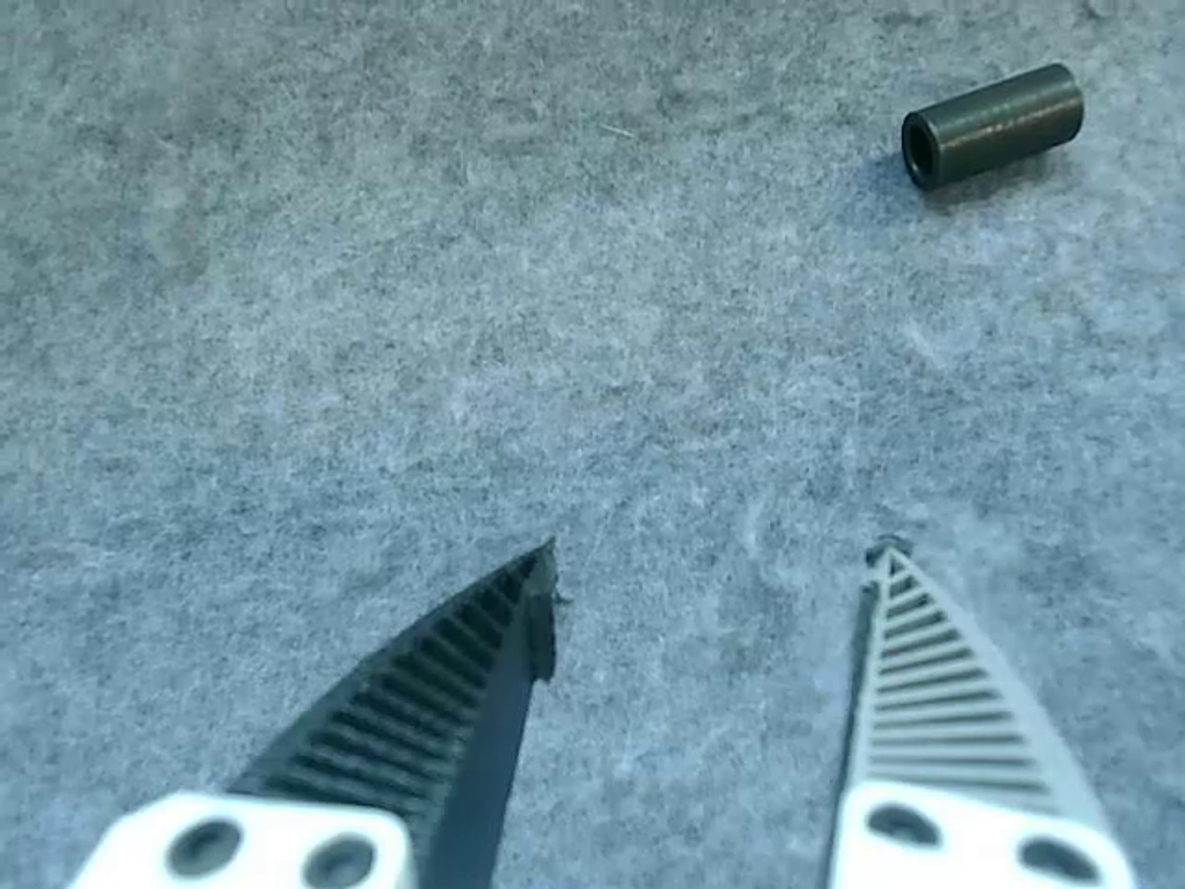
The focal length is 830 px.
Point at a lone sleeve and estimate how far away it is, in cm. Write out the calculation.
Location: (991, 125)
Endpoints: (979, 89), (1005, 163)
Span in the image = √((1005 − 979)² + (163 − 89)²) = 78 px
Physical span ≈ 1.7 cm
Distance = focal length × physical span / span in the image = 830 × 1.7 / 78 = 18.1 cm
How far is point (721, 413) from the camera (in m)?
0.191
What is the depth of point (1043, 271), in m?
0.191
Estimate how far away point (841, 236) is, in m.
0.197
